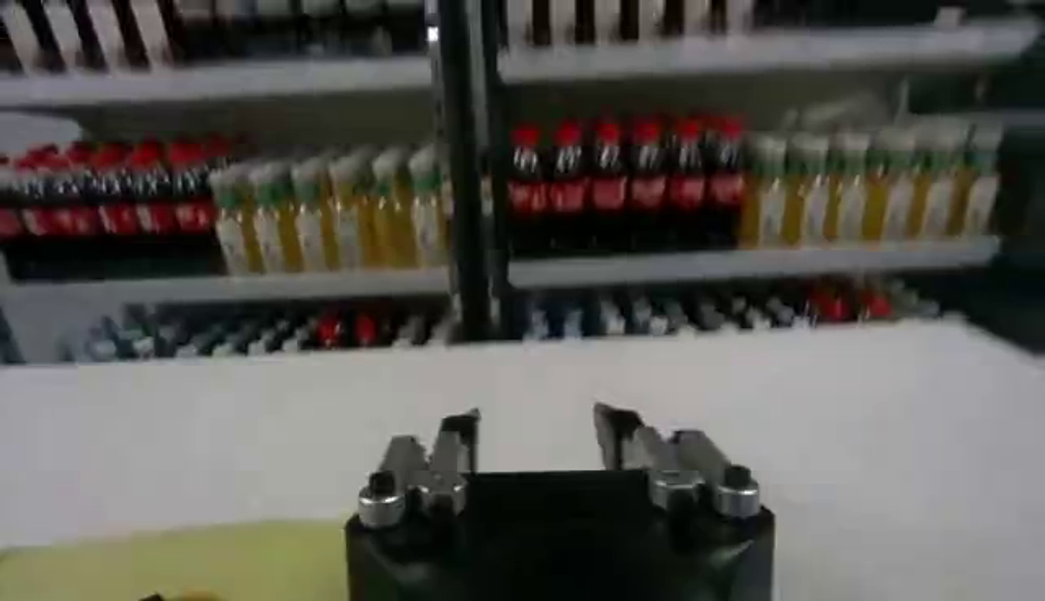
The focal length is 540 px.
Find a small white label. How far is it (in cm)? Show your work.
Pixel: (985, 188)
Edges: (972, 233), (988, 177)
Size in the image = √((988 − 972)² + (233 − 177)²) = 58 px
True size ≈ 10.0 cm
Depth = focal length × true size / size in the image = 540 × 10.0 / 58 = 93.1 cm
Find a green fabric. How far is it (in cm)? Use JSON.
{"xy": [219, 551], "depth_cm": 27.1}
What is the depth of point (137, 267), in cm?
102.1
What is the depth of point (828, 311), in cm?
104.2
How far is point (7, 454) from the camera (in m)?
0.366
